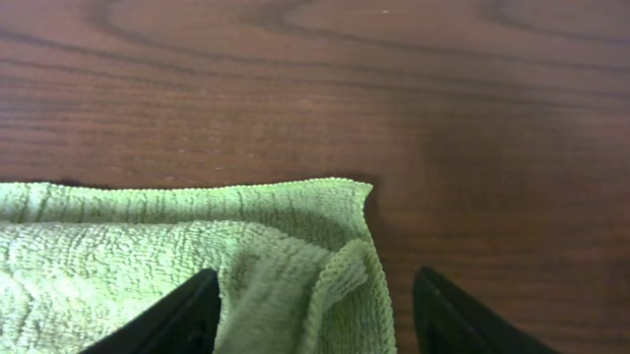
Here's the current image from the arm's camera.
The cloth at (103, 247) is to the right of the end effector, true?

no

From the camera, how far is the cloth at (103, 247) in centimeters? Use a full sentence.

Seen from the camera, the cloth at (103, 247) lies at a depth of 11.4 centimeters.

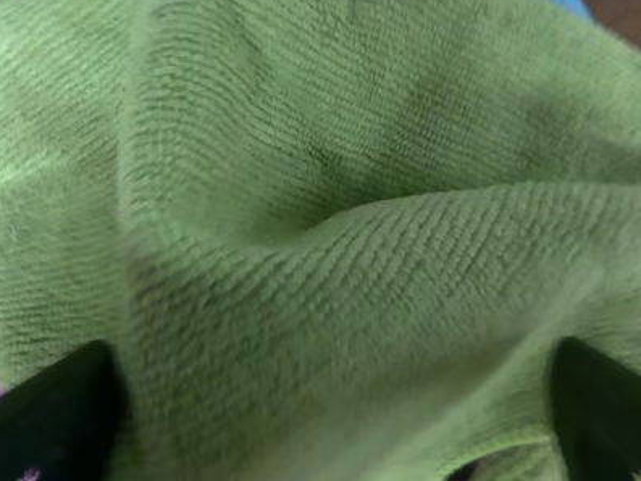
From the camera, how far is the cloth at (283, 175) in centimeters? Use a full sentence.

Seen from the camera, the cloth at (283, 175) lies at a depth of 9.9 centimeters.

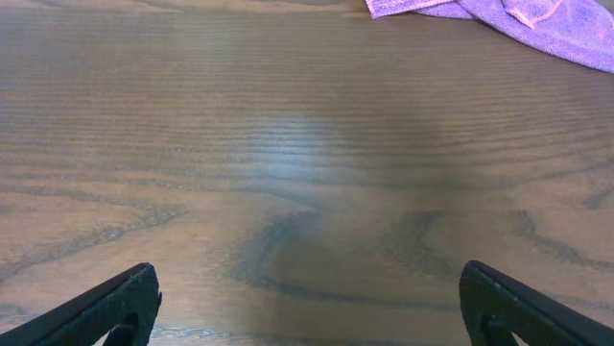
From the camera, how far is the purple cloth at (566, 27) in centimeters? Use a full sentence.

Seen from the camera, the purple cloth at (566, 27) lies at a depth of 26.1 centimeters.

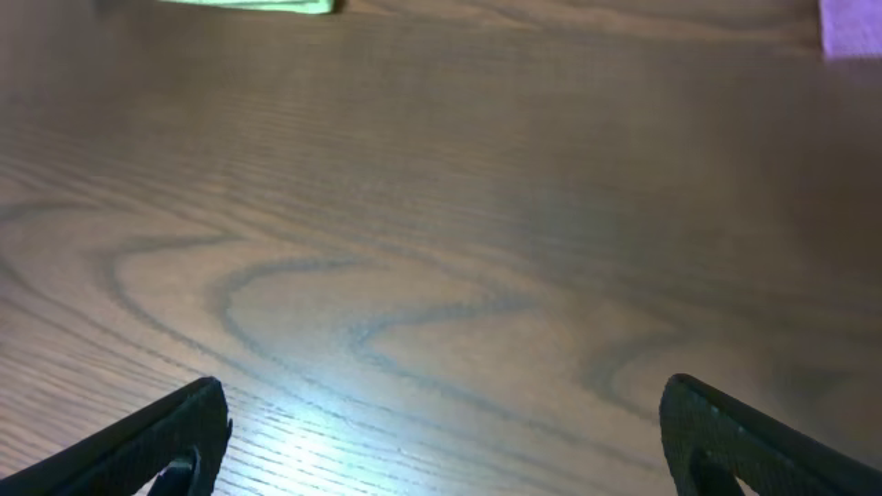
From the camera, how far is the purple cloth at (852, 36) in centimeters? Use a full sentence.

Seen from the camera, the purple cloth at (852, 36) lies at a depth of 25.1 centimeters.

